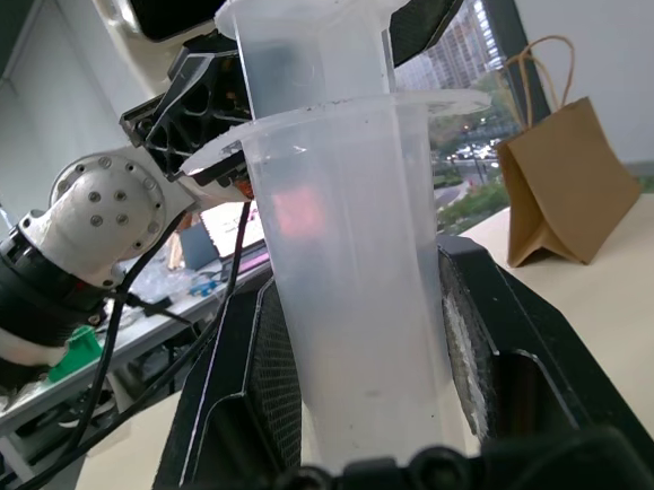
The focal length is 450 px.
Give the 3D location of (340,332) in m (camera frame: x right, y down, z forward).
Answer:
(0.002, 0.016, 0.082)

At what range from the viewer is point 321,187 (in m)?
0.076

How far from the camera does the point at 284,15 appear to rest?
3.00 inches

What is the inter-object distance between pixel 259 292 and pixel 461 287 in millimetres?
35

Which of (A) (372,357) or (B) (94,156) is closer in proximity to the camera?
(A) (372,357)

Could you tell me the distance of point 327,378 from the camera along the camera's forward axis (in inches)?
3.36

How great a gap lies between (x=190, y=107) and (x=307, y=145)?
0.054 m

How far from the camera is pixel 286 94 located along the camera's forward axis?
3.17 inches

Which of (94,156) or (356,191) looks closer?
(356,191)

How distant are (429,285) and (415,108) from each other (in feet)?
0.102

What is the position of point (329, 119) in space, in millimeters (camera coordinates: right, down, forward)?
(0, -20, 72)

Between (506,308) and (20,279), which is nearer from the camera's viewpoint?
(506,308)

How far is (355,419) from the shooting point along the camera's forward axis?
87 millimetres

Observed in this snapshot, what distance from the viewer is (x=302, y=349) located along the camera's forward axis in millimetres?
85

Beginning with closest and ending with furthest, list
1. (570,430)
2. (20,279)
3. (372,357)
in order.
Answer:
(570,430) < (372,357) < (20,279)

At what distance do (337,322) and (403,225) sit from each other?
0.021 meters

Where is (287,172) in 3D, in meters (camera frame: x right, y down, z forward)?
(-0.007, -0.013, 0.077)

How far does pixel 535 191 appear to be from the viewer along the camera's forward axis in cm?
50.5

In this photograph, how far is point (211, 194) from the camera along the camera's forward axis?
0.738 feet

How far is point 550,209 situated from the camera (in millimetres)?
517

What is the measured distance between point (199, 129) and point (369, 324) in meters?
0.073

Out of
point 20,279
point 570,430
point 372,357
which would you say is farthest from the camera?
point 20,279
